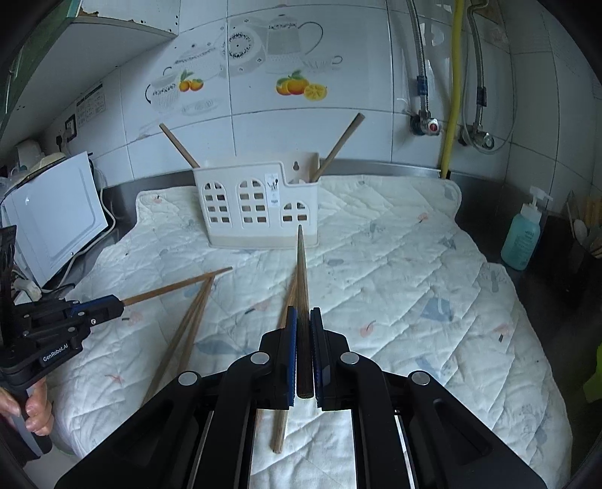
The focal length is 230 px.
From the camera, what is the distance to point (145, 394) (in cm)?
16.4

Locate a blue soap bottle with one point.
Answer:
(525, 233)

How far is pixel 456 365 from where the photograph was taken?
0.584ft

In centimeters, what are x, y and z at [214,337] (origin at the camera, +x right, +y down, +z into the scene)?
(-9.5, 9.0, 23.2)

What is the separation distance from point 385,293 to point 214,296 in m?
0.221

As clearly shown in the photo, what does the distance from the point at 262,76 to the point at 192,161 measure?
236 millimetres

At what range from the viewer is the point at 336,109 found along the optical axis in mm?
388

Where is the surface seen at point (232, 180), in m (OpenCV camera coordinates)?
(-0.098, -0.110, 0.315)

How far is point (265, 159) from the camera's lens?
1.178ft

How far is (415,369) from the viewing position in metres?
0.183

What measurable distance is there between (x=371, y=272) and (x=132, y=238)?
514 mm

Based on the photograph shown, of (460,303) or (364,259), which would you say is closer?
(460,303)

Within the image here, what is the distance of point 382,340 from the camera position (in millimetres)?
218

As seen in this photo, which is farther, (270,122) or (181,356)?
(270,122)

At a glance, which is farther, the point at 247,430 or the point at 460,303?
the point at 460,303

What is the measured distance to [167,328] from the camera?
0.238 meters

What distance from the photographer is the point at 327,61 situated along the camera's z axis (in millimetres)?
329

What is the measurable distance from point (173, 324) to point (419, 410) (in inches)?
10.88

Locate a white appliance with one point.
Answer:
(56, 222)
